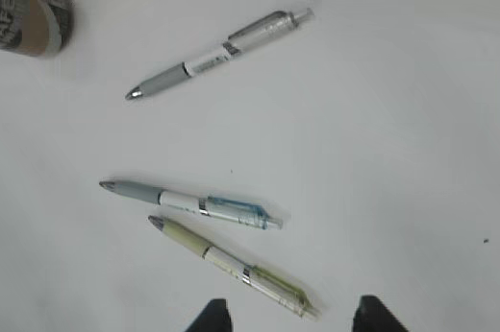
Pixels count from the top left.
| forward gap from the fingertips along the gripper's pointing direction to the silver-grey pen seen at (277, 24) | 24 centimeters |
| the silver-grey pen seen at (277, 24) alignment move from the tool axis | 0 centimeters left; 6 centimeters up |
